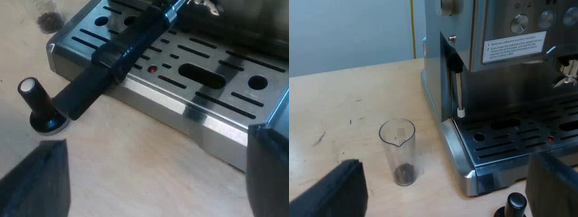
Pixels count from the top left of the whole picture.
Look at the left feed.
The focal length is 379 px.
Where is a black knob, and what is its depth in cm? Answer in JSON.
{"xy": [38, 102], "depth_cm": 44.6}
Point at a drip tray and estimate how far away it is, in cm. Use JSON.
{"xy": [194, 105], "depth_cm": 39.0}
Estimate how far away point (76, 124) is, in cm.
47.6
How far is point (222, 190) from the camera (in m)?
0.386
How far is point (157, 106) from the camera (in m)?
0.414
